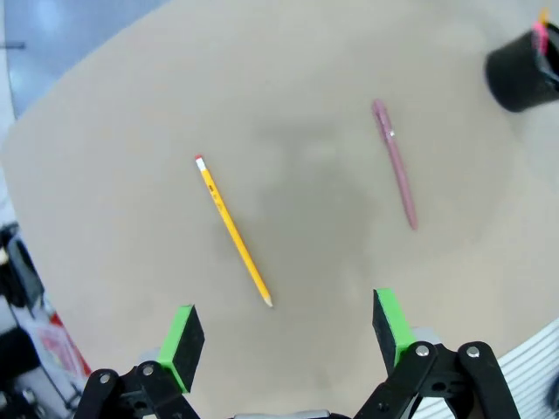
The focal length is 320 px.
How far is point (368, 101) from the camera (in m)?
0.313
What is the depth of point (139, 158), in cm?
33.6
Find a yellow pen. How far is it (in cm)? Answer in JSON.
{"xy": [206, 176], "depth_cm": 32.7}
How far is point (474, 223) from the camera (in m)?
0.319
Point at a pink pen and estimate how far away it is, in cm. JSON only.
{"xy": [379, 111], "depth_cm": 31.0}
